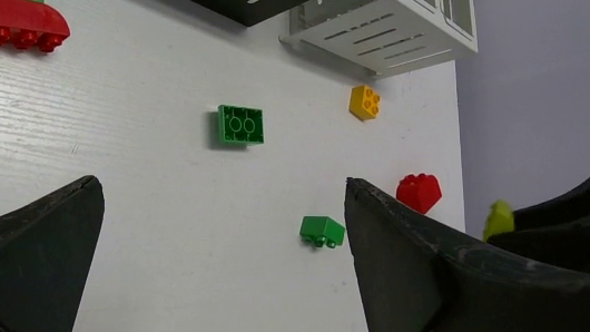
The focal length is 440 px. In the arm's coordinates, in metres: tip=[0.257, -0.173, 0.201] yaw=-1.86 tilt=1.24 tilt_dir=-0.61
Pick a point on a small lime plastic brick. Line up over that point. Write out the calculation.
Small lime plastic brick: pixel (239, 123)
Going straight down, the gripper lands at: (32, 210)
Error right in the image ≈ 0.157 m
Error up in the image ≈ 0.082 m
Image right, in the arm's axes = (cos(yaw), sin(yaw)) = (cos(-1.86), sin(-1.86)) = (-0.285, -0.958)
Image up, in the arm's axes = (-sin(yaw), cos(yaw)) = (0.958, -0.285)
Move = error right × image right + error up × image up = 0.157 × (-0.285, -0.958) + 0.082 × (0.958, -0.285) = (0.034, -0.174) m
Target = tip + move = (0.257, -0.173) + (0.034, -0.174) = (0.291, -0.347) m
Distance to move = √(0.034² + (-0.174)²) = 0.177 m
Lined up before the move (within 0.02 m)? 0.177 ≥ 0.02, so no
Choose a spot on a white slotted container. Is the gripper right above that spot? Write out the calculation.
White slotted container: pixel (400, 19)
Going straight down, the gripper lands at: (32, 210)
Error right in the image ≈ 0.271 m
Error up in the image ≈ 0.186 m
Image right, in the arm's axes = (cos(yaw), sin(yaw)) = (cos(-1.86), sin(-1.86)) = (-0.285, -0.958)
Image up, in the arm's axes = (-sin(yaw), cos(yaw)) = (0.958, -0.285)
Move = error right × image right + error up × image up = 0.271 × (-0.285, -0.958) + 0.186 × (0.958, -0.285) = (0.101, -0.313) m
Target = tip + move = (0.257, -0.173) + (0.101, -0.313) = (0.358, -0.486) m
Distance to move = √(0.101² + (-0.313)²) = 0.329 m
Lined up (within 0.02 m)? 0.329 ≥ 0.02, so no
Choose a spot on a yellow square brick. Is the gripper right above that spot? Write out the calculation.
Yellow square brick: pixel (363, 99)
Going straight down, the gripper lands at: (32, 210)
Error right in the image ≈ 0.355 m
Error up in the image ≈ 0.147 m
Image right, in the arm's axes = (cos(yaw), sin(yaw)) = (cos(-1.86), sin(-1.86)) = (-0.285, -0.958)
Image up, in the arm's axes = (-sin(yaw), cos(yaw)) = (0.958, -0.285)
Move = error right × image right + error up × image up = 0.355 × (-0.285, -0.958) + 0.147 × (0.958, -0.285) = (0.040, -0.382) m
Target = tip + move = (0.257, -0.173) + (0.040, -0.382) = (0.297, -0.555) m
Distance to move = √(0.040² + (-0.382)²) = 0.384 m
Lined up (within 0.02 m)? 0.384 ≥ 0.02, so no
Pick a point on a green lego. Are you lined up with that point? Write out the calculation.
Green lego: pixel (321, 231)
Going straight down, the gripper lands at: (32, 210)
Error right in the image ≈ 0.264 m
Error up in the image ≈ -0.009 m
Image right, in the arm's axes = (cos(yaw), sin(yaw)) = (cos(-1.86), sin(-1.86)) = (-0.285, -0.958)
Image up, in the arm's axes = (-sin(yaw), cos(yaw)) = (0.958, -0.285)
Move = error right × image right + error up × image up = 0.264 × (-0.285, -0.958) + (-0.009) × (0.958, -0.285) = (-0.084, -0.250) m
Target = tip + move = (0.257, -0.173) + (-0.084, -0.250) = (0.173, -0.423) m
Distance to move = √((-0.084)² + (-0.250)²) = 0.264 m
Lined up (within 0.02 m)? 0.264 ≥ 0.02, so no
